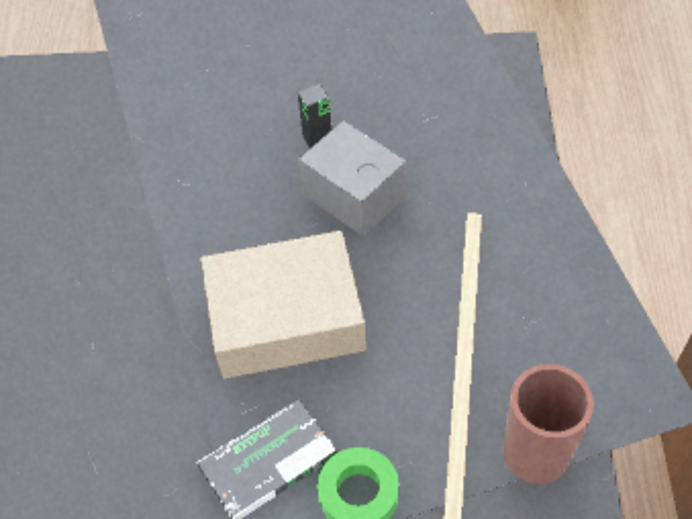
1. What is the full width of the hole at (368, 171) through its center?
0.7 inches.
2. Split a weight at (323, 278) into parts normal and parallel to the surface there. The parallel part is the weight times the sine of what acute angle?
0 degrees.
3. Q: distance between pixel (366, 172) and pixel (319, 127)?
3.3 inches.
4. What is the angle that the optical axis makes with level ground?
55 degrees.
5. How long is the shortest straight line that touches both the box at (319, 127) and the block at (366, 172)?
0.8 inches.
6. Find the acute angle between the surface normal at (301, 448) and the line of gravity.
0 degrees.
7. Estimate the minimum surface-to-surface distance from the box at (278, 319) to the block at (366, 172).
1.2 inches.
